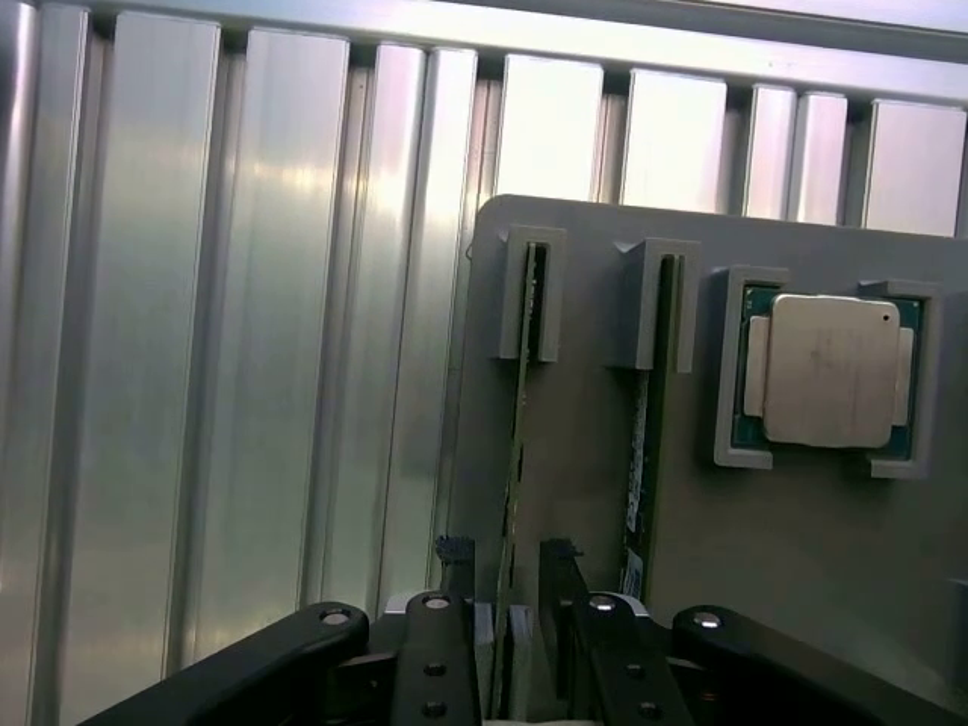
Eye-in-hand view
From where this photo was taken, how far away is the square silver processor chip?
Options: 2.4 inches | 6.6 inches | 4.0 inches | 1.5 inches
6.6 inches
Determine whether the square silver processor chip is wider than 0.77 inches.
Options: No | Yes
Yes
Depth estimate for the ram, please.
Options: 3.4 inches | 6.2 inches
6.2 inches
